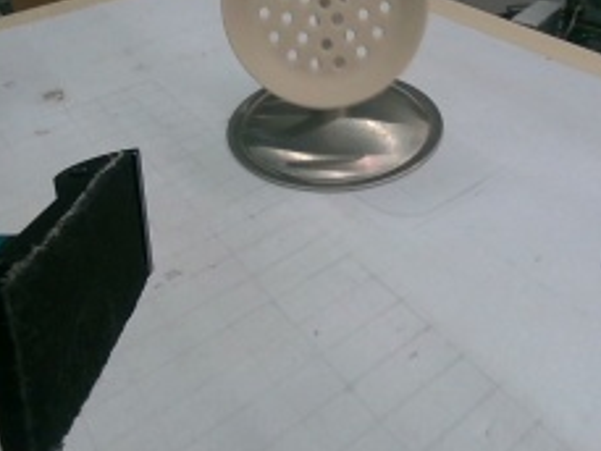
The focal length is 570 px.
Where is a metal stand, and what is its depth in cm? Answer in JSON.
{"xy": [339, 150], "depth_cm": 36.1}
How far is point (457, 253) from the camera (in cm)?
29.4
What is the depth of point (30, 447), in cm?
6.5
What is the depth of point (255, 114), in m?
0.408
